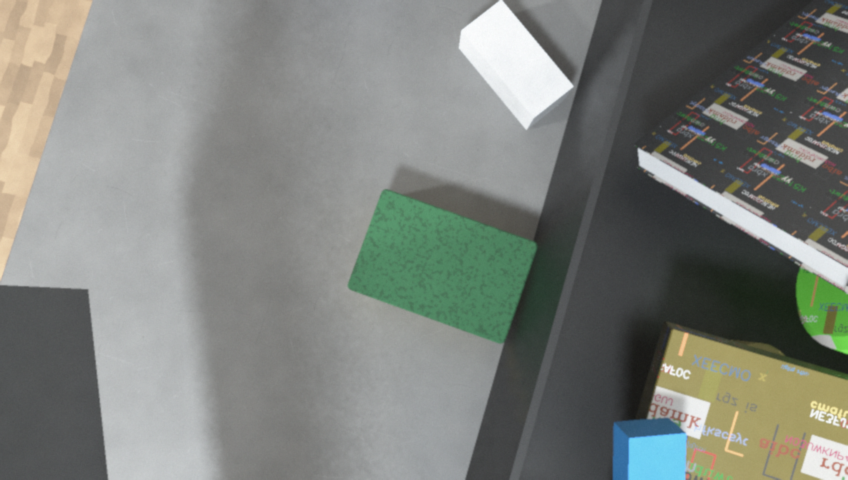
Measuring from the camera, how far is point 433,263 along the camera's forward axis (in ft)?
1.606

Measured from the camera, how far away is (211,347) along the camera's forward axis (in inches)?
20.63

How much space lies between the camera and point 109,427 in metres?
0.519

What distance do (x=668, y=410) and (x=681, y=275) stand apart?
0.418 feet

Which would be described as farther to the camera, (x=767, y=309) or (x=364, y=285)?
(x=767, y=309)

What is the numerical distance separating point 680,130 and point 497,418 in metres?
0.212

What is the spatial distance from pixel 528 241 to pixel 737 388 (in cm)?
15.6

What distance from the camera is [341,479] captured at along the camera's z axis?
0.516 meters

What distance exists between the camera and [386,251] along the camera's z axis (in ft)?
1.608

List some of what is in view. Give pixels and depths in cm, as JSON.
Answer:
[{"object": "block", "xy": [514, 64], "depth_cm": 50.7}]

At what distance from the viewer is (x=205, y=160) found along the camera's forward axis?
536mm

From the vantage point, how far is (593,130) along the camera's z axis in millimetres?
408

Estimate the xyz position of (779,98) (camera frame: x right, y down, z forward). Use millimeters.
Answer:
(218, -87, 446)

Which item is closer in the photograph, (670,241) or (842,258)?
(842,258)

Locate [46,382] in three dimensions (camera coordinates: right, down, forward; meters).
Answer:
(-0.181, 0.068, 0.347)

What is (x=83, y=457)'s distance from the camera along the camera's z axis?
14.66 inches

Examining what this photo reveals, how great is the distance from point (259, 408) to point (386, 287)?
0.132 metres
